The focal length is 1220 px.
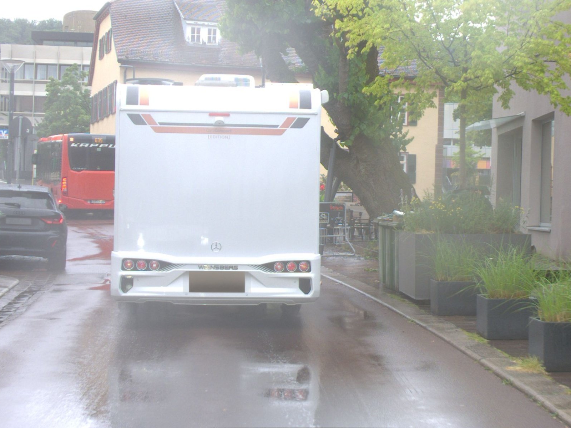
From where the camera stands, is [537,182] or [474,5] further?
[537,182]

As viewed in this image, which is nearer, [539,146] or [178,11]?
[539,146]

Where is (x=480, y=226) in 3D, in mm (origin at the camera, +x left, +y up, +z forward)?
(-2489, -153, 15532)

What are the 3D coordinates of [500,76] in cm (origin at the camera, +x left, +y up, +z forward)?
(-257, 163, 1456)

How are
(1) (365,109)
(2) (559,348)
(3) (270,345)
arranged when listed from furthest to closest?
(1) (365,109) > (3) (270,345) > (2) (559,348)

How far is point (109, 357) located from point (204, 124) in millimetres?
2583

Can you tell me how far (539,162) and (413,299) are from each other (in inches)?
479

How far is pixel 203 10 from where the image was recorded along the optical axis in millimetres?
63624

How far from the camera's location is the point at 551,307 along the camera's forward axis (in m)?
9.95

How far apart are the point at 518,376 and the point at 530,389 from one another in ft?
2.06

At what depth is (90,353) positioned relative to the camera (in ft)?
36.1

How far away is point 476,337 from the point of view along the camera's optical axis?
40.0 ft

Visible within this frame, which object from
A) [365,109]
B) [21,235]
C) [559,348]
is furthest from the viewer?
[365,109]

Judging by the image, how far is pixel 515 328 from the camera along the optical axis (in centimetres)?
1188

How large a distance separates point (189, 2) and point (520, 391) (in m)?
57.0

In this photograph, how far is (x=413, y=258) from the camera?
16.3m

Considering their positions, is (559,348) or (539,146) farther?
(539,146)

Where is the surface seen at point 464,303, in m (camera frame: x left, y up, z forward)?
(-2.09, -1.04, 14.24)

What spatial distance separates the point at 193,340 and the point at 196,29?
169ft

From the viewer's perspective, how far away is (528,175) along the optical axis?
103 ft

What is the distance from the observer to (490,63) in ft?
48.5

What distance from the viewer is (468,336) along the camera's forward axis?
12.2 metres

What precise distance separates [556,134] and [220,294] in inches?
629
